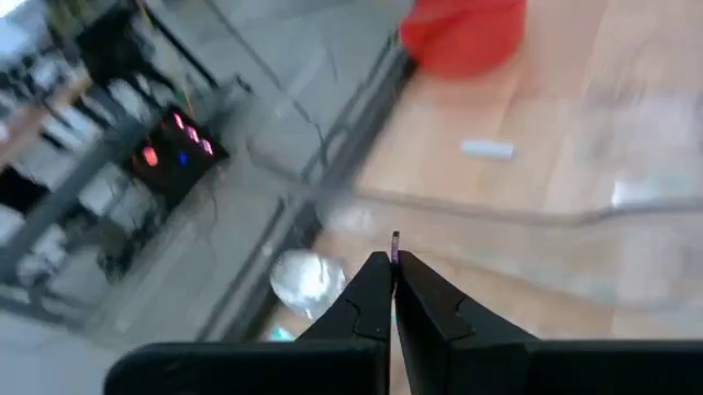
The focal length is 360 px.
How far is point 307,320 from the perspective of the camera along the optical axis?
0.258 metres

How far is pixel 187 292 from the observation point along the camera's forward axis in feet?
5.532

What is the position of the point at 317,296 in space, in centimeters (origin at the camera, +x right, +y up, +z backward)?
(-2.6, -6.7, -24.9)

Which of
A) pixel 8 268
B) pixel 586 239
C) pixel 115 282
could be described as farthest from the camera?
pixel 115 282

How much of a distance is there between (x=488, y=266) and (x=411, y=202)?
7.9 centimetres

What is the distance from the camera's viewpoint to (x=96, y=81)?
6.930 ft

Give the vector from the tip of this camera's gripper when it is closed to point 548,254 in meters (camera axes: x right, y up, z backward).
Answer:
(0.102, -0.011, -0.095)

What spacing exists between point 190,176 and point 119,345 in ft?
3.132

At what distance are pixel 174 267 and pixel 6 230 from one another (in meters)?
0.836

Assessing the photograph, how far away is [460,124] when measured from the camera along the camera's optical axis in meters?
0.298

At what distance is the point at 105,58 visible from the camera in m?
2.168

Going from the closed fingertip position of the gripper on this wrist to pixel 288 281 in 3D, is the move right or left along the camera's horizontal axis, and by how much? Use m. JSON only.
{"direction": "left", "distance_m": 0.058}

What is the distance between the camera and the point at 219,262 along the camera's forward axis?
1.695 m

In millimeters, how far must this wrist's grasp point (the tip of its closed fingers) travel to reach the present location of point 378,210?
178

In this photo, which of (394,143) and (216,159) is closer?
(394,143)

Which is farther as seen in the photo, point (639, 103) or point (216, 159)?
point (216, 159)

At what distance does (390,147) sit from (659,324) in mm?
221

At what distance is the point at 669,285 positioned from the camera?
0.170m

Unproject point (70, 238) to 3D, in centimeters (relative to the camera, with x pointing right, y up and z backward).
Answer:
(-165.5, -21.7, -205.2)

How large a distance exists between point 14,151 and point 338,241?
2151mm

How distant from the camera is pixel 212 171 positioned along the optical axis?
85.88 inches

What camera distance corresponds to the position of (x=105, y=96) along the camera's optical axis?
82.79 inches

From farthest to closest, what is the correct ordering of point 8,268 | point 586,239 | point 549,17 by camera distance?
1. point 8,268
2. point 549,17
3. point 586,239

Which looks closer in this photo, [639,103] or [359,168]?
[639,103]

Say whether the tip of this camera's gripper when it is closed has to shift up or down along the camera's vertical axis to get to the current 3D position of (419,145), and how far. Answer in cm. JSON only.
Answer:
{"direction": "up", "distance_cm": 6.7}

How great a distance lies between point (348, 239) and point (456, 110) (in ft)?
0.483

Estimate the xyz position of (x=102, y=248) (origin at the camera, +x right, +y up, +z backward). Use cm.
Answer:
(-163.1, -30.5, -228.2)
